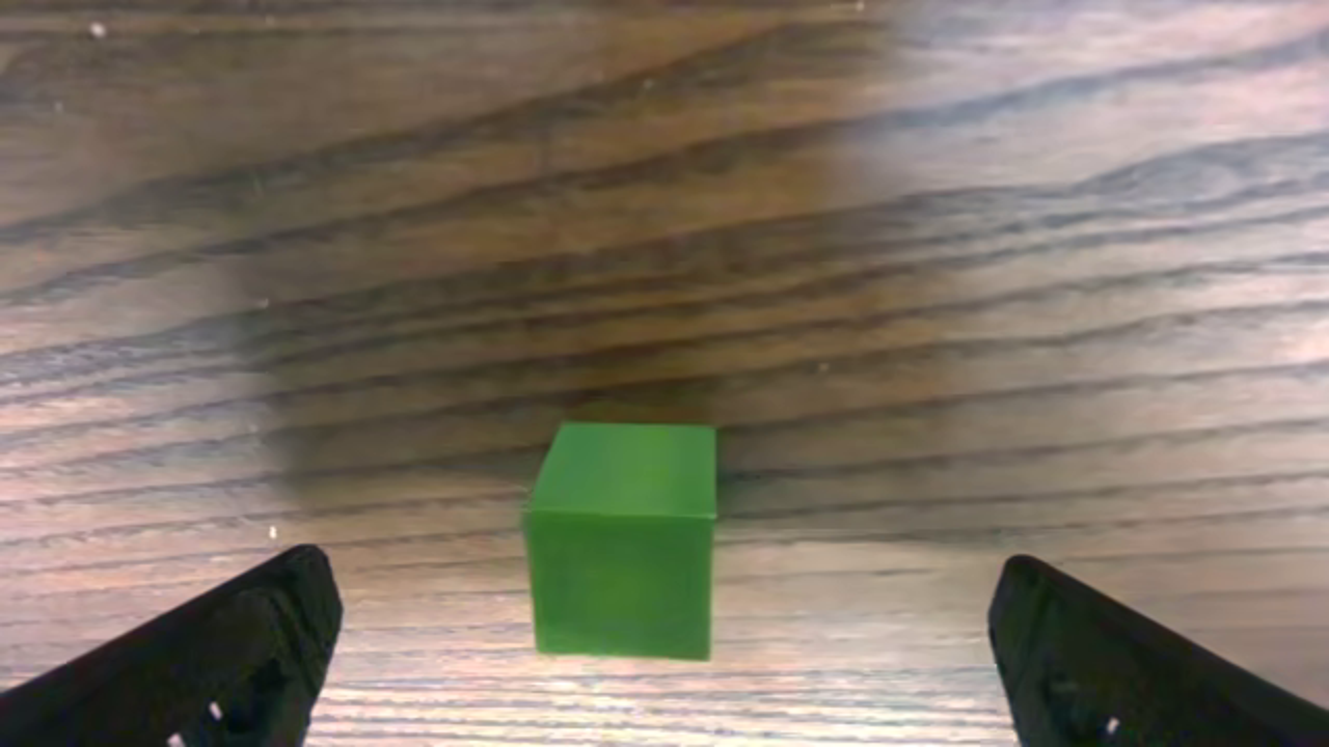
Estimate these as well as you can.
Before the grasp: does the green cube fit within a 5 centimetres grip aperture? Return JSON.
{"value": true}

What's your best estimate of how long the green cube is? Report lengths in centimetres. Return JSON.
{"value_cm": 3.5}

